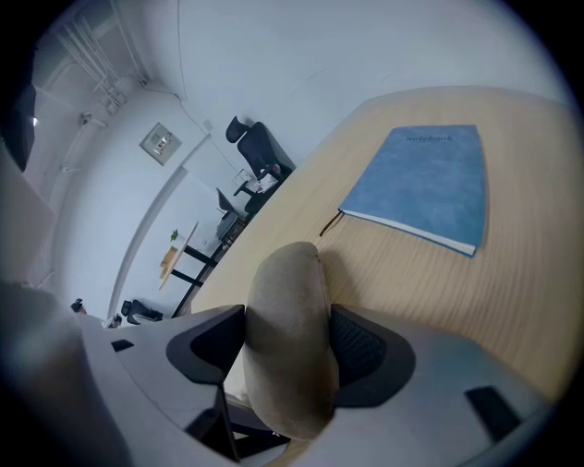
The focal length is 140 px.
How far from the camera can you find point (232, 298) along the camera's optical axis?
0.21 meters

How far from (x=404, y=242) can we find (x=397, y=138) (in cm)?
18.7

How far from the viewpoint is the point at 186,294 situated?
6.964 feet

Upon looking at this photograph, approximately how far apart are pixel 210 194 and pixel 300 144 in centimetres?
166.0

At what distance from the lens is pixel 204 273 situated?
2.15 meters

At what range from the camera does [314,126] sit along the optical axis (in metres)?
0.78

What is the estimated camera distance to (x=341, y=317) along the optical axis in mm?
69

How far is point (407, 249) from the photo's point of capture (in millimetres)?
104

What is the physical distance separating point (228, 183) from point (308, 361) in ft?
7.94

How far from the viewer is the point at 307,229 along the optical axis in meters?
0.20

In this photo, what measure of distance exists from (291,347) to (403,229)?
5.29 inches

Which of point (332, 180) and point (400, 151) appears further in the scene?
point (332, 180)

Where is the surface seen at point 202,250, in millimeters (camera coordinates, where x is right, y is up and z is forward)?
(-1520, -286, 2136)

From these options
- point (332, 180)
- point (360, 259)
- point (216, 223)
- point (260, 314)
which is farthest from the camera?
point (216, 223)

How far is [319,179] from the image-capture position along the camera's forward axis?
0.26 m

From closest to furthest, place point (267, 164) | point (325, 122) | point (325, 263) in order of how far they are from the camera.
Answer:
point (325, 263), point (325, 122), point (267, 164)

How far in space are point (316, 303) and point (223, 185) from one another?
2.39 metres

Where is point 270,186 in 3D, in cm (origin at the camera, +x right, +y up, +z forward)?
(-21.5, 46.5, 134.6)

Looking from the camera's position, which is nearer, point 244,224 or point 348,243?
point 348,243

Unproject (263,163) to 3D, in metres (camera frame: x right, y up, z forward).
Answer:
(-0.293, 0.733, 1.366)

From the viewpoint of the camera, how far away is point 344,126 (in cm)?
35.7

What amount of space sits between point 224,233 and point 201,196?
0.92m

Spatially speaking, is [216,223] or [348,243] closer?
[348,243]
